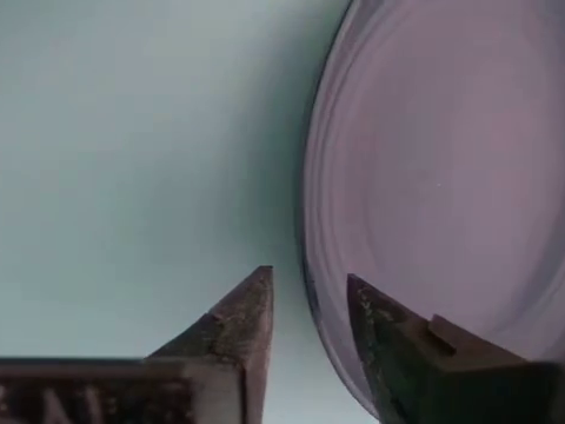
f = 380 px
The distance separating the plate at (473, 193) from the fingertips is 3.3 inches.
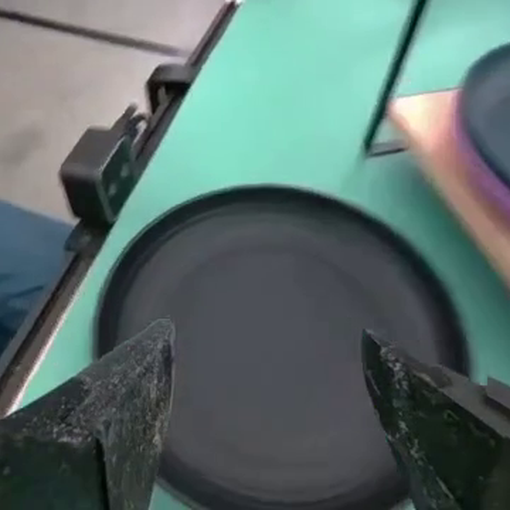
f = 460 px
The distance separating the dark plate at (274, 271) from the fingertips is 6.9 inches.
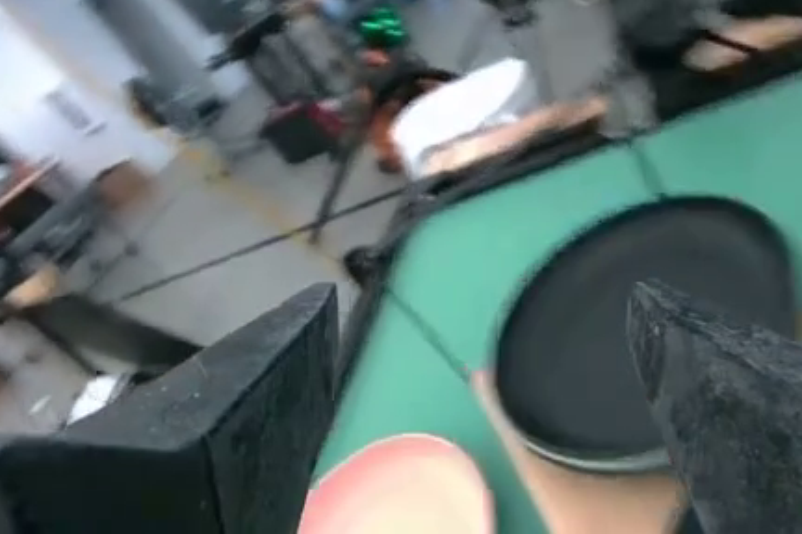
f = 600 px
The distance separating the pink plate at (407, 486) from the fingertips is 16.0 inches.
